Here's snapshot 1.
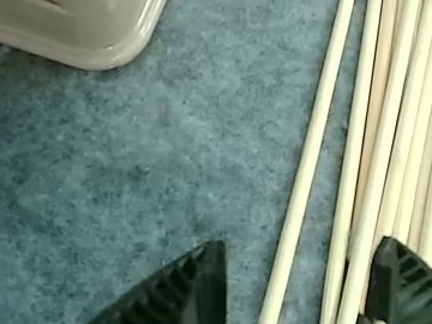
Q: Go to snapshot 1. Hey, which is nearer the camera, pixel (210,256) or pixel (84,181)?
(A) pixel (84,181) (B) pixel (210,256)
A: B
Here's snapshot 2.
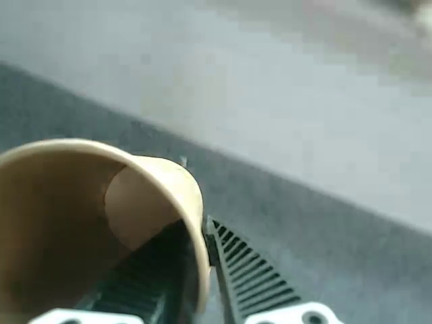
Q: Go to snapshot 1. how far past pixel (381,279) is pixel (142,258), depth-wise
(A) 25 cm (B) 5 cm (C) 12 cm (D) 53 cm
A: B
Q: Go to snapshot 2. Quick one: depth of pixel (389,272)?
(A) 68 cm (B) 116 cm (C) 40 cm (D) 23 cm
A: C
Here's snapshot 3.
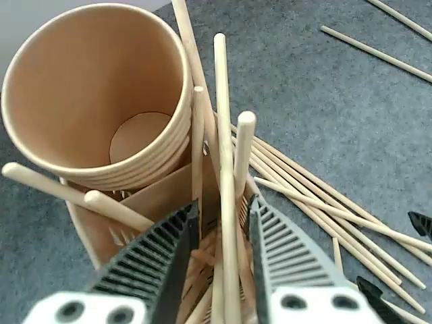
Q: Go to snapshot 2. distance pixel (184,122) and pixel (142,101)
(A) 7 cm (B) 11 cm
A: A
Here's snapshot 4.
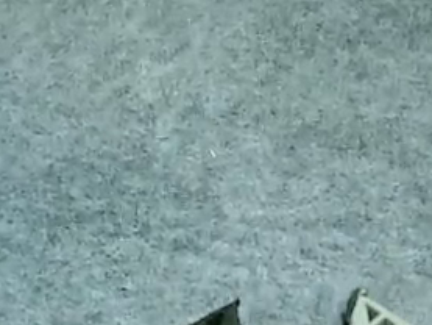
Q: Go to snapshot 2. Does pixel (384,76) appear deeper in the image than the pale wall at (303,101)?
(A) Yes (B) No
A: B
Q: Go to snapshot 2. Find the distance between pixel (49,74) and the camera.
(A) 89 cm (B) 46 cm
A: B
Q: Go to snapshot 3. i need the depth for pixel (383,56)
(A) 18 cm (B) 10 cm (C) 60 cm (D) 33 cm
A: D
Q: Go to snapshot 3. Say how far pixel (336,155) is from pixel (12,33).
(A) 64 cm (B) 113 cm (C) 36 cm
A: C
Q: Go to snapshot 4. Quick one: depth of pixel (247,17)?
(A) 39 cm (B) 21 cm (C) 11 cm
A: B
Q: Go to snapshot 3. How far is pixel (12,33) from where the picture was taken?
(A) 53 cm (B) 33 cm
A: B
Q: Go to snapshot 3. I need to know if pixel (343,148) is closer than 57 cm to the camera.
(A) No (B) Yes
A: B
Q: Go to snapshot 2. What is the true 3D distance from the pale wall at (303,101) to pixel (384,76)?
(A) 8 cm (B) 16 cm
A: A
